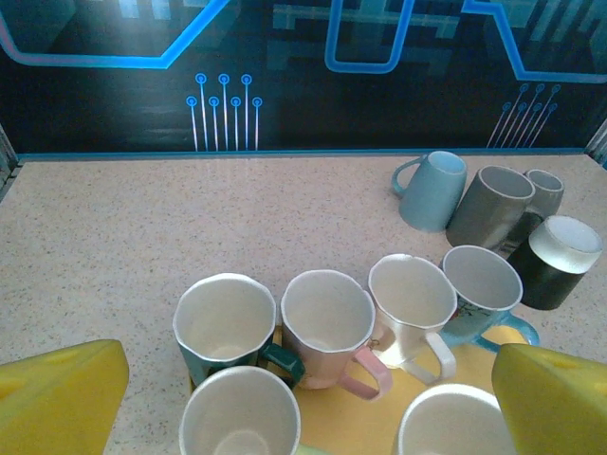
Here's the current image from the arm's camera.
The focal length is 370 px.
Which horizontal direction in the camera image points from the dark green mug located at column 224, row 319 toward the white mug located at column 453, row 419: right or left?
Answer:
Right
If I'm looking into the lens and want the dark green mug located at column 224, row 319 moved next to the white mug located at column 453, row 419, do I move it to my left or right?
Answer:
Left
